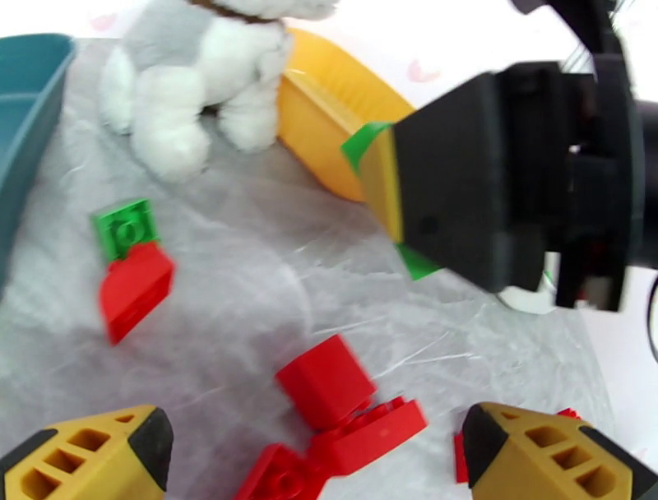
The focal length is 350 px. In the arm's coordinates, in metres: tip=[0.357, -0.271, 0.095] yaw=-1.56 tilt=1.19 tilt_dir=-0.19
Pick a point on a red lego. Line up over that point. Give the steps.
Red lego: pixel (136, 285)
Going straight down, the gripper lands at: (243, 449)
Gap right in the image ≈ -0.069 m
Gap up in the image ≈ 0.061 m
Image right, in the arm's axes = (cos(yaw), sin(yaw)) = (cos(-1.56), sin(-1.56)) = (0.011, -1.000)
Image up, in the arm's axes = (-sin(yaw), cos(yaw)) = (1.000, 0.011)
Move = gap right × image right + gap up × image up = -0.069 × (0.011, -1.000) + 0.061 × (1.000, 0.011) = (0.060, 0.070) m
New position = tip + move = (0.357, -0.271) + (0.060, 0.070) = (0.417, -0.201) m
Distance to move = √(0.060² + 0.070²) = 0.092 m
Already lined up (within 0.02 m)? 0.092 ≥ 0.02, so no
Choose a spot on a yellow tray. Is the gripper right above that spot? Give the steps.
Yellow tray: pixel (313, 120)
Going straight down, the gripper lands at: (243, 449)
Gap right in the image ≈ 0.010 m
Gap up in the image ≈ 0.230 m
Image right, in the arm's axes = (cos(yaw), sin(yaw)) = (cos(-1.56), sin(-1.56)) = (0.011, -1.000)
Image up, in the arm's axes = (-sin(yaw), cos(yaw)) = (1.000, 0.011)
Move = gap right × image right + gap up × image up = 0.010 × (0.011, -1.000) + 0.230 × (1.000, 0.011) = (0.230, -0.007) m
New position = tip + move = (0.357, -0.271) + (0.230, -0.007) = (0.587, -0.278) m
Distance to move = √(0.230² + (-0.007)²) = 0.230 m
Lined up (within 0.02 m)? 0.230 ≥ 0.02, so no
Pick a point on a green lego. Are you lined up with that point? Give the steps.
Green lego: pixel (124, 226)
Going straight down, the gripper lands at: (243, 449)
Gap right in the image ≈ -0.088 m
Gap up in the image ≈ 0.097 m
Image right, in the arm's axes = (cos(yaw), sin(yaw)) = (cos(-1.56), sin(-1.56)) = (0.011, -1.000)
Image up, in the arm's axes = (-sin(yaw), cos(yaw)) = (1.000, 0.011)
Move = gap right × image right + gap up × image up = -0.088 × (0.011, -1.000) + 0.097 × (1.000, 0.011) = (0.096, 0.089) m
New position = tip + move = (0.357, -0.271) + (0.096, 0.089) = (0.453, -0.182) m
Distance to move = √(0.096² + 0.089²) = 0.131 m
Lined up (within 0.02 m)? 0.131 ≥ 0.02, so no
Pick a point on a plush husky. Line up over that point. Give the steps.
Plush husky: pixel (190, 56)
Going straight down, the gripper lands at: (243, 449)
Gap right in the image ≈ -0.092 m
Gap up in the image ≈ 0.187 m
Image right, in the arm's axes = (cos(yaw), sin(yaw)) = (cos(-1.56), sin(-1.56)) = (0.011, -1.000)
Image up, in the arm's axes = (-sin(yaw), cos(yaw)) = (1.000, 0.011)
Move = gap right × image right + gap up × image up = -0.092 × (0.011, -1.000) + 0.187 × (1.000, 0.011) = (0.186, 0.094) m
New position = tip + move = (0.357, -0.271) + (0.186, 0.094) = (0.543, -0.177) m
Distance to move = √(0.186² + 0.094²) = 0.208 m
Already lined up (within 0.02 m)? 0.208 ≥ 0.02, so no
